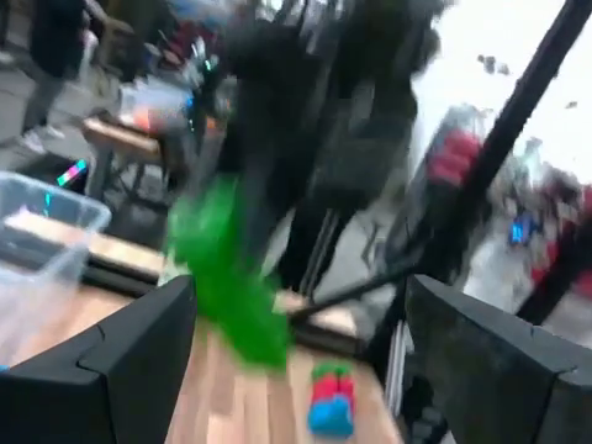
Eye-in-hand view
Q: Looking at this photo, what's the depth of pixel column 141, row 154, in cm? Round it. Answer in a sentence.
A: The distance between the lens and pixel column 141, row 154 is 162 centimeters.
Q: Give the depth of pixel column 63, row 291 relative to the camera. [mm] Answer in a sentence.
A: Pixel column 63, row 291 sits 568 millimeters from the camera.
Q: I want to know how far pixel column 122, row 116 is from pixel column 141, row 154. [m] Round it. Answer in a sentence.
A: Measured point to point, pixel column 122, row 116 and pixel column 141, row 154 are 0.34 meters apart.
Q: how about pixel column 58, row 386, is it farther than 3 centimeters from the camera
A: yes
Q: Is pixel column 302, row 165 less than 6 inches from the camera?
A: no
